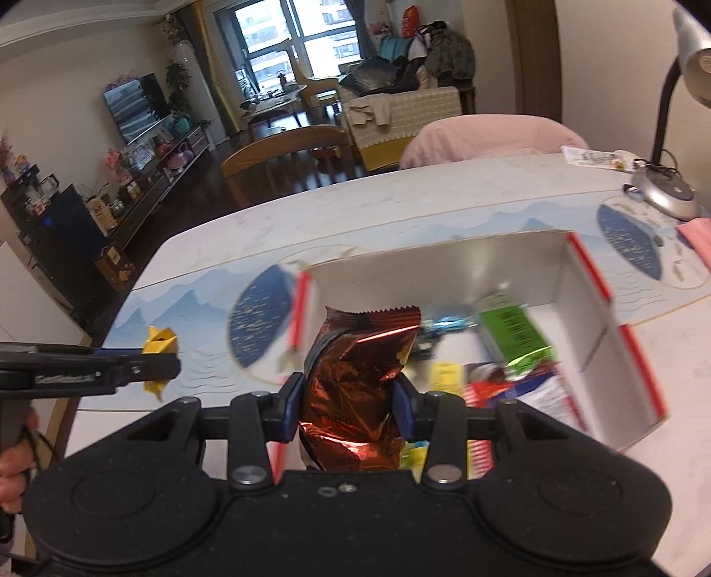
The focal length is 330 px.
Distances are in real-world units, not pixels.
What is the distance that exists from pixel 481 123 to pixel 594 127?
48.1 cm

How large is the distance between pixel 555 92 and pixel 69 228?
348.7 centimetres

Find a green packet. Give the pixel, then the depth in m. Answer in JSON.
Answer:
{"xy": [516, 329], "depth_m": 0.279}

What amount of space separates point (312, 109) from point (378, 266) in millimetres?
4291

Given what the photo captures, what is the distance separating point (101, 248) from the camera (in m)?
1.96

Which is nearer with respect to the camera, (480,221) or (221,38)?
(480,221)

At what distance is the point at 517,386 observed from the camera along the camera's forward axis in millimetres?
240

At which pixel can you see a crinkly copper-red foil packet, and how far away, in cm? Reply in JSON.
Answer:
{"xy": [358, 391], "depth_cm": 12.0}

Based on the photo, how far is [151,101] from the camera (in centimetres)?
294.7

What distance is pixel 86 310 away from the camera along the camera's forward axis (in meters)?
1.80

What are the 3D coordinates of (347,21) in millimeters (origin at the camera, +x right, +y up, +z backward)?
(-31, 3879, -3351)

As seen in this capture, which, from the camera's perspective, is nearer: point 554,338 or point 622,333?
point 622,333

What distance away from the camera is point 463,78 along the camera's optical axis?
5.224 ft

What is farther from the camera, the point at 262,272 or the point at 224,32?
the point at 224,32

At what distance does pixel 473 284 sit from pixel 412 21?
306.1 centimetres

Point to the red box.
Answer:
(640, 355)

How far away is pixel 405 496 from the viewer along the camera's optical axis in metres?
0.05

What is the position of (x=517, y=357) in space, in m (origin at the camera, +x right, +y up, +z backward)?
(0.142, -0.047, -0.252)

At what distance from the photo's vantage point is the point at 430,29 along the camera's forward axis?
5.045 ft

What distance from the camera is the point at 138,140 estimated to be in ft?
9.22
